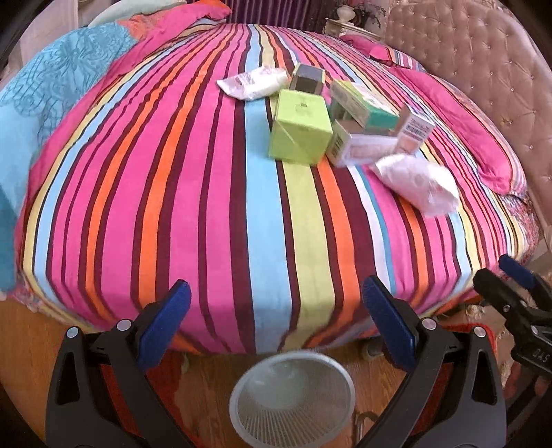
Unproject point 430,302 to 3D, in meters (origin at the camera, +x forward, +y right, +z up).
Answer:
(0.202, 0.195, -0.098)

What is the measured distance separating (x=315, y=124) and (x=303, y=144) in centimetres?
2.4

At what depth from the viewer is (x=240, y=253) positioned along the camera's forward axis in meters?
0.17

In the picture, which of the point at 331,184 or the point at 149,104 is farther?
the point at 149,104

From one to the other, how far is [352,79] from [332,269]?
50.6 centimetres

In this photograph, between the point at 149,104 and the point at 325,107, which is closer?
the point at 325,107

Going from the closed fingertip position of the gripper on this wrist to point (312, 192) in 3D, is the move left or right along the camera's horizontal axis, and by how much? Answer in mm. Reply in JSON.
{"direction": "right", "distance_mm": 36}

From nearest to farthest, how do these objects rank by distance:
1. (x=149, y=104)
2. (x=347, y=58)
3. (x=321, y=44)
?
(x=149, y=104) < (x=347, y=58) < (x=321, y=44)

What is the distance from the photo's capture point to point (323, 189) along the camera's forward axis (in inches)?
8.11

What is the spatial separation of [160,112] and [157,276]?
23.3 cm

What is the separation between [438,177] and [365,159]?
90mm

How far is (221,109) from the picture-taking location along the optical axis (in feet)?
0.84

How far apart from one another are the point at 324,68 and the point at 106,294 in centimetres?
61.4

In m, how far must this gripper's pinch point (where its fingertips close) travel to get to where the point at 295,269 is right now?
0.04

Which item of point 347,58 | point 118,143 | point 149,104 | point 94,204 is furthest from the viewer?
point 347,58

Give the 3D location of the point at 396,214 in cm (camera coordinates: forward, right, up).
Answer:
(20.7, 13.4, 1.1)

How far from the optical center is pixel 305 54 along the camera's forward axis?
0.49m

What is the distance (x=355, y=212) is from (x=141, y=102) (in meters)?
0.36

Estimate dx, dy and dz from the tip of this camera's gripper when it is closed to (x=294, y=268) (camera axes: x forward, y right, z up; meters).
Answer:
(0.038, 0.016, -0.001)

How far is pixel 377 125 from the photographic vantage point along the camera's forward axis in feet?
0.66

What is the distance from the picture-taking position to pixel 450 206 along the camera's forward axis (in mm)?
170

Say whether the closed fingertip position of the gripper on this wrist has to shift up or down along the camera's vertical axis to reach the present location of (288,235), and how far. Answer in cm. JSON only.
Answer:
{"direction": "up", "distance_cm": 2.5}

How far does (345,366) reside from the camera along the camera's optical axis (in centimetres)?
52.7

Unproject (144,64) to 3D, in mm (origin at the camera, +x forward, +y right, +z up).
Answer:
(353, -341, 417)

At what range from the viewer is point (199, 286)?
15.2 cm

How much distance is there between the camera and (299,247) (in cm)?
17.6

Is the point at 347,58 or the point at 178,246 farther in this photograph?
the point at 347,58
